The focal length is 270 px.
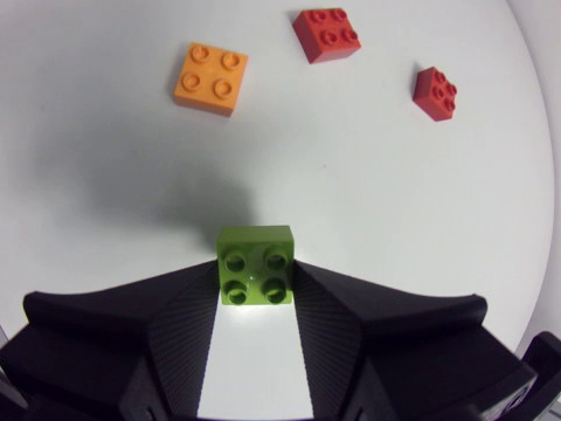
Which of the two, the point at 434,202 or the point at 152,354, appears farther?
the point at 434,202

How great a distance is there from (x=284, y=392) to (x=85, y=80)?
0.843ft

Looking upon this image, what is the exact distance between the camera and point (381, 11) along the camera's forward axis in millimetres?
162

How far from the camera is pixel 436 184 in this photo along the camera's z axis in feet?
0.637

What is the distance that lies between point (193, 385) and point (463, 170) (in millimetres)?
259

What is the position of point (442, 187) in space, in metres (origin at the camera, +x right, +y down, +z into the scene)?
(0.139, -0.018, 0.197)

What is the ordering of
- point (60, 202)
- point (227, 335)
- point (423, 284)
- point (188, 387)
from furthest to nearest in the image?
point (423, 284)
point (227, 335)
point (60, 202)
point (188, 387)

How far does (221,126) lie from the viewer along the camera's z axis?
0.139 m

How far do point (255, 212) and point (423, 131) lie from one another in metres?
0.148

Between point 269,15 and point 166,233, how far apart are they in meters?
0.149

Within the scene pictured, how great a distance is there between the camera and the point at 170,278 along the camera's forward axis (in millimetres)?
70

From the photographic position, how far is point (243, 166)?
0.477 ft

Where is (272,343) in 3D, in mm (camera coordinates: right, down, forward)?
(-4, 90, 165)

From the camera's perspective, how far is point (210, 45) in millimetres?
130

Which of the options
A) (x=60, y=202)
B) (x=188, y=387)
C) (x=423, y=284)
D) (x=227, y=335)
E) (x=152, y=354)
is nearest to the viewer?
(x=152, y=354)

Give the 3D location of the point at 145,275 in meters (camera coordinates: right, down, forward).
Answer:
(-0.076, 0.038, 0.136)

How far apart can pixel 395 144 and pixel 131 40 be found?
0.188 meters

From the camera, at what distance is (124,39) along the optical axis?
113mm

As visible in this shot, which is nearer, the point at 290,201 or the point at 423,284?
the point at 290,201

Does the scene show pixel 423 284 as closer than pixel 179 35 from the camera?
No

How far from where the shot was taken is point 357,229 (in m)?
0.173

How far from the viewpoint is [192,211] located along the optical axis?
0.459 feet

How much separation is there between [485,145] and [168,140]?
0.299 metres
